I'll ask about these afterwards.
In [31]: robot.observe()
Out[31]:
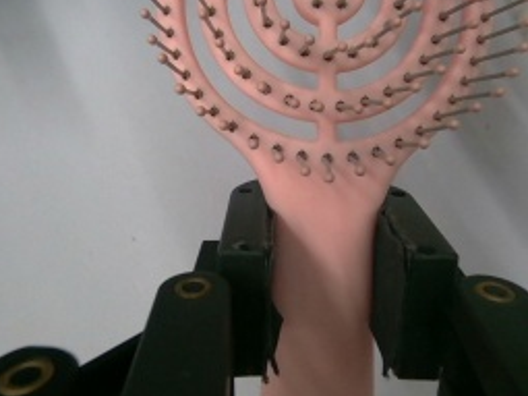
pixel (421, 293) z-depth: 2.8 inches
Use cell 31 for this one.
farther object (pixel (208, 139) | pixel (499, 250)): pixel (208, 139)
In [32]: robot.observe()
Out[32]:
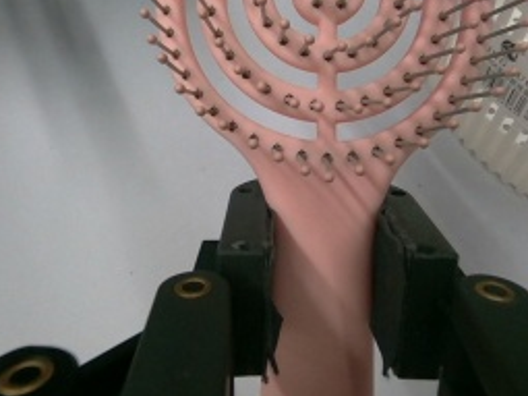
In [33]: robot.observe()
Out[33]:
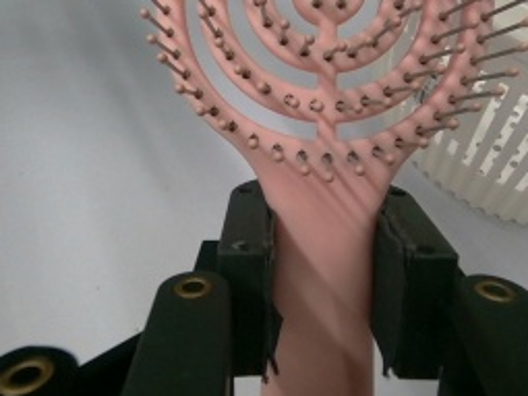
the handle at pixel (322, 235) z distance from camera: 3.1 inches
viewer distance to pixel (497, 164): 7.0 inches
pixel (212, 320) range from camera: 2.4 inches
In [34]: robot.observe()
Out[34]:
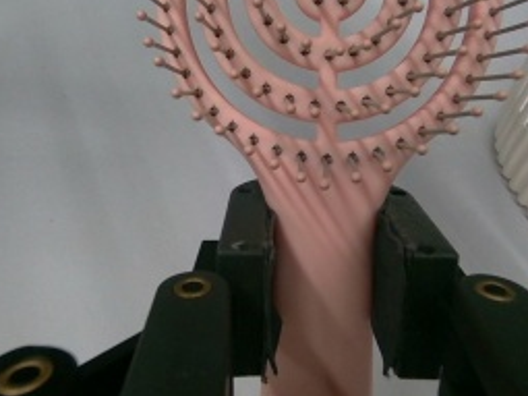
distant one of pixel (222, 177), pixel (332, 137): pixel (222, 177)
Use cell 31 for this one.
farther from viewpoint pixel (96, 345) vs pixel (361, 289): pixel (96, 345)
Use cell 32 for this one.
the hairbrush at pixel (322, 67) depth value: 2.9 inches
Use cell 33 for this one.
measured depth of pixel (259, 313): 2.9 inches
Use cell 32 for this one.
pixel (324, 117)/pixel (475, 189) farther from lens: pixel (475, 189)
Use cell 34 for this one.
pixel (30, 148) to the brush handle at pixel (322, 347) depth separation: 5.1 inches
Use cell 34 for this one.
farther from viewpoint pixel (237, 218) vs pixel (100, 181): pixel (100, 181)
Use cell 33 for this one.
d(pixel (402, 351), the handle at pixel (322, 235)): 0.9 inches
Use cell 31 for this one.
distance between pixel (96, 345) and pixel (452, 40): 6.0 inches
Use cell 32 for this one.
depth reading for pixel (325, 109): 2.9 inches
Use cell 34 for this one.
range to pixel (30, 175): 8.1 inches
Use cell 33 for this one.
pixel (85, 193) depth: 9.5 inches
